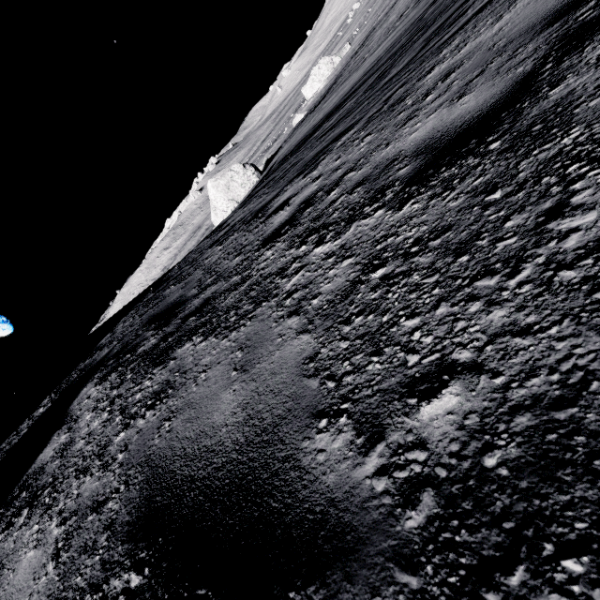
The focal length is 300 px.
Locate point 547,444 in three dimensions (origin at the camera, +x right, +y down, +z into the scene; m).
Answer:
(0.55, 0.32, 0.67)

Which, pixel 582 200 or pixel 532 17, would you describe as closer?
pixel 582 200

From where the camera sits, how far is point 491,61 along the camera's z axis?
2.52 meters

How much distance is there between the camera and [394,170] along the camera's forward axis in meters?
2.43

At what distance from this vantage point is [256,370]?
1754mm

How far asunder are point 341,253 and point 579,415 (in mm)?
1579

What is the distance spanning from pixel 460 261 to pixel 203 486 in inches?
58.9

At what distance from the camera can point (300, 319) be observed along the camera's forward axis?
6.16ft

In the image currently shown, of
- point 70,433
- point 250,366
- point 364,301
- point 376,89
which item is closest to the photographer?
point 364,301

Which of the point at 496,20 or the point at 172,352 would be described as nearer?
the point at 172,352

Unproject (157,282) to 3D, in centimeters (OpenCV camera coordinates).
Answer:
(-424, -52, 895)

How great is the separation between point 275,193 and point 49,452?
5.09 meters

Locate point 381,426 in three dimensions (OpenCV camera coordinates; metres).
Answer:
(0.27, 0.41, 0.98)

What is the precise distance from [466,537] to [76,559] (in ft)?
6.48

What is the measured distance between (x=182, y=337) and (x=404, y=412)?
2.72 m

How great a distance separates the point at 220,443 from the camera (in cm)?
149

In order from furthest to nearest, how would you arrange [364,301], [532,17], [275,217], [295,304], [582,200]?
[275,217], [532,17], [295,304], [364,301], [582,200]

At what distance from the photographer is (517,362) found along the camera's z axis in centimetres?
83

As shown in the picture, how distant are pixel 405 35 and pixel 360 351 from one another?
1490 centimetres

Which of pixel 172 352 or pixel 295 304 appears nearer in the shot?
pixel 295 304

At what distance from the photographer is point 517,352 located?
850 mm

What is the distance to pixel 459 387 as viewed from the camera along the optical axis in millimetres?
897

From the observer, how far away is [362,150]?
3.47 metres
